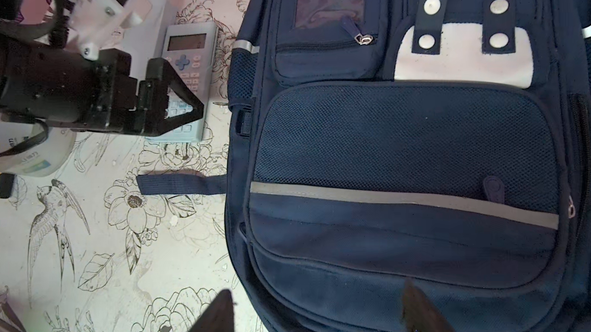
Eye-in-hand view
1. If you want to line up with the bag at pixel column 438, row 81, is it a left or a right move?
Right, I think.
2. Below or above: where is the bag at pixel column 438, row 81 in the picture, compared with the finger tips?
In the picture, the bag at pixel column 438, row 81 is above the finger tips.
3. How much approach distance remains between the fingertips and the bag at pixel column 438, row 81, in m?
Around 0.190m to go.
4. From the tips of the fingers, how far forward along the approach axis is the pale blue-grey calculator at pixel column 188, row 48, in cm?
Roughly 35.3cm.
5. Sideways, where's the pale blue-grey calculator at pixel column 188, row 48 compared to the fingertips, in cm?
Maybe 17.3cm to the left.
